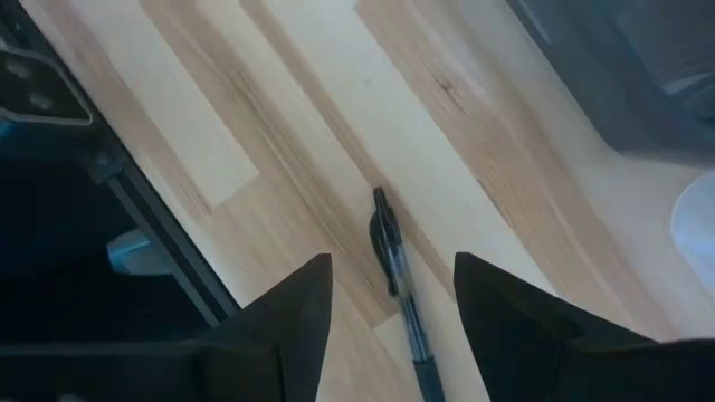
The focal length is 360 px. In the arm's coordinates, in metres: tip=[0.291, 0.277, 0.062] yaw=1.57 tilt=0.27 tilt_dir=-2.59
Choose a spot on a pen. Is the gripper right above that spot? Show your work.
Pen: pixel (385, 236)
Spot straight below the gripper: (401, 220)
Error right in the picture ≈ -0.008 m
Error up in the picture ≈ -0.008 m
Picture right, in the arm's axes = (cos(yaw), sin(yaw)) = (cos(1.57), sin(1.57)) = (0.001, 1.000)
Picture up, in the arm's axes = (-sin(yaw), cos(yaw)) = (-1.000, 0.001)
Move = error right · picture right + error up · picture up = -0.008 · (0.001, 1.000) + (-0.008) · (-1.000, 0.001) = (0.008, -0.008) m
Goal = tip + move = (0.291, 0.277) + (0.008, -0.008) = (0.299, 0.269) m
Length of the move = √(0.008² + (-0.008)²) = 0.011 m
Lined up (within 0.02 m)? 0.011 < 0.02, so yes
